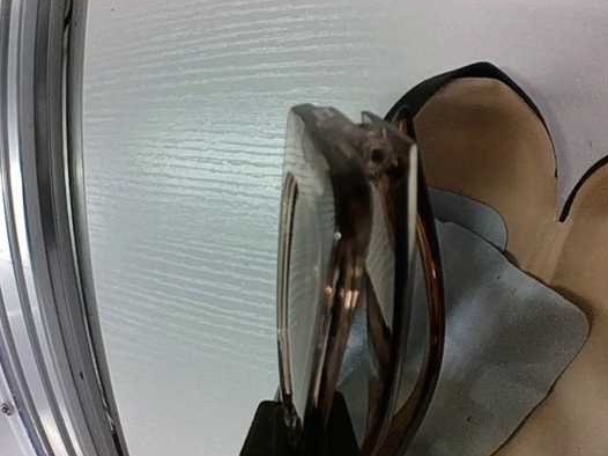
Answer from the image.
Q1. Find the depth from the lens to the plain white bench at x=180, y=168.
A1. Approximately 141 millimetres

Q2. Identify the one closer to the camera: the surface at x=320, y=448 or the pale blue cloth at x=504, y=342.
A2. The surface at x=320, y=448

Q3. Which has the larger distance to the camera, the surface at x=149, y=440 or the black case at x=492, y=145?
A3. The surface at x=149, y=440

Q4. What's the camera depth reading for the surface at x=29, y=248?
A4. Approximately 164 millimetres

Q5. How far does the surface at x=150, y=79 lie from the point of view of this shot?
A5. Approximately 136 millimetres

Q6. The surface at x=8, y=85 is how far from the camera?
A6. Approximately 144 millimetres

